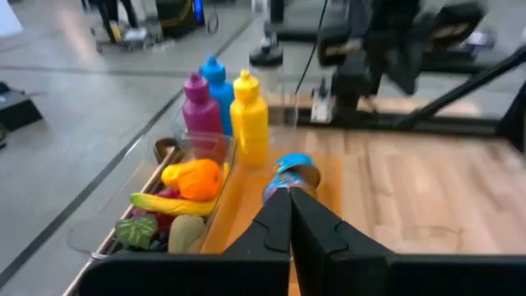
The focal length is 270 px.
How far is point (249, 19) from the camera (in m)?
4.867
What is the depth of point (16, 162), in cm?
207.1
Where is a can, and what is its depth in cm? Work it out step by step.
Location: (288, 180)
Opposite edges: (265, 188), (309, 184)
Apparent size = sqrt((309 - 265)^2 + (188 - 184)^2) = 44 px
Physical size: about 7.1 cm
Depth = focal length * physical size / apparent size = 270 * 7.1 / 44 = 43.6 cm
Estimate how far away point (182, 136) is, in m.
0.517
